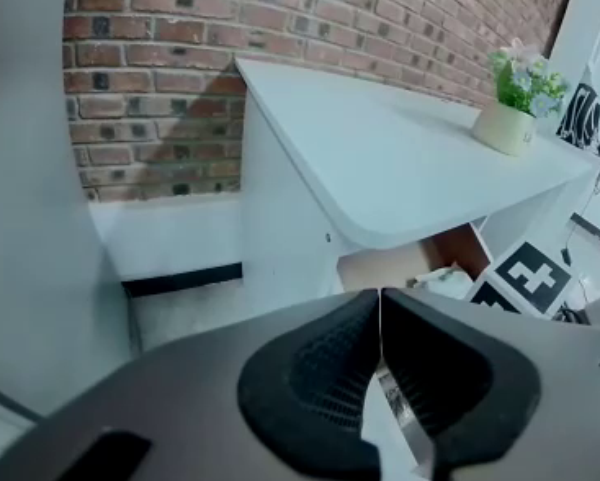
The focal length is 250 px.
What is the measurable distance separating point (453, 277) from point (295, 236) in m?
0.28

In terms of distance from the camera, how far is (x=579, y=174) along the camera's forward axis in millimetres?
342

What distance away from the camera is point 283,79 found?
0.39 meters

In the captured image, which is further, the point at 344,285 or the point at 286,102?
the point at 344,285

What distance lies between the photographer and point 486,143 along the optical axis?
1.021 feet

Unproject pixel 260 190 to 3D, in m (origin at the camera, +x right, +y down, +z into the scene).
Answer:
(-0.069, -0.084, 0.433)

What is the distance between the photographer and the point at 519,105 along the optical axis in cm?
23.7

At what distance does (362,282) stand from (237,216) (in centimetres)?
51.3

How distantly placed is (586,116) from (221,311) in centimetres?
202.2

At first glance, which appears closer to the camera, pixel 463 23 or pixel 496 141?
pixel 496 141

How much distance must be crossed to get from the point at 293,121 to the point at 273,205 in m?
0.15

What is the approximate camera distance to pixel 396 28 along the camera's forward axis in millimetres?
519

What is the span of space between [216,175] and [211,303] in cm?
43.1

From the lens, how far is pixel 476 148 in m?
0.28

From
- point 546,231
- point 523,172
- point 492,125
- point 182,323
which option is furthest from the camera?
point 546,231

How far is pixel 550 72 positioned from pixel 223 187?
2.656 feet

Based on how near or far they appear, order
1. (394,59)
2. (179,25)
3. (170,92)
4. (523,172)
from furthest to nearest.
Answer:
(394,59), (170,92), (179,25), (523,172)

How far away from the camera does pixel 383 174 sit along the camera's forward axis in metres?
0.18

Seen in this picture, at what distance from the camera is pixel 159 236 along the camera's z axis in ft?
2.39

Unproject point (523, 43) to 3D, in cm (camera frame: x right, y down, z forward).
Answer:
(111.3, -97.8, 64.9)

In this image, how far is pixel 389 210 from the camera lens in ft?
0.48

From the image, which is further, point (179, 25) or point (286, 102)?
point (179, 25)

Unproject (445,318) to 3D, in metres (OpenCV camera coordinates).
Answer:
(0.046, 0.028, 0.074)
